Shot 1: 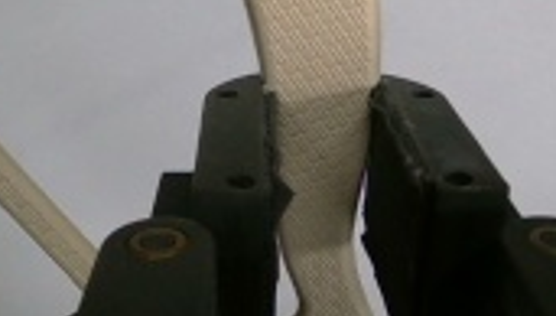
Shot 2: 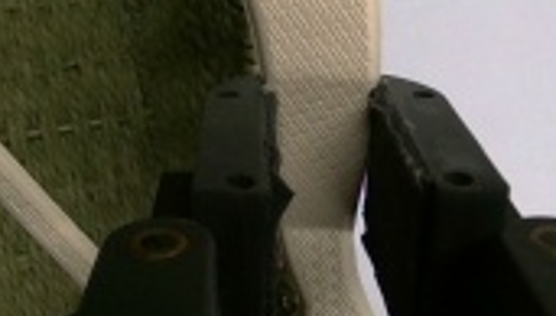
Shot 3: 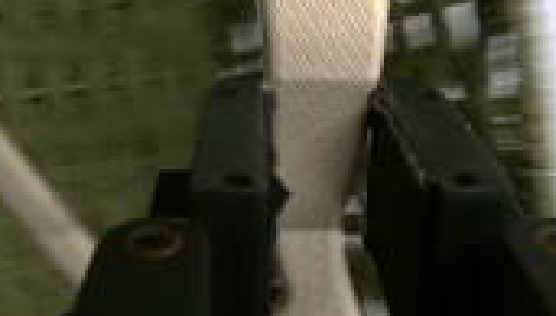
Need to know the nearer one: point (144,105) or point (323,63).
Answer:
point (323,63)
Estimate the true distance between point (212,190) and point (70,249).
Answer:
129 mm
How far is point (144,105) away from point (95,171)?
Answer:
24 mm
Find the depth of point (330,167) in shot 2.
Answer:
102 mm
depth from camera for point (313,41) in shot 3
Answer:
93 mm
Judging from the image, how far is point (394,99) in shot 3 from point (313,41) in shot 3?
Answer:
14 mm
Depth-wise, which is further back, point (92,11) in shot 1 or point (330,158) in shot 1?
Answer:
point (92,11) in shot 1
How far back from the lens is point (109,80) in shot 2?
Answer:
266 mm
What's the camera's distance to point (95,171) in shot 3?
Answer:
198 mm
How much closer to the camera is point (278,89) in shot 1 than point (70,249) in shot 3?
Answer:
101 mm
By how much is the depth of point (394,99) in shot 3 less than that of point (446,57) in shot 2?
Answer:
232 mm
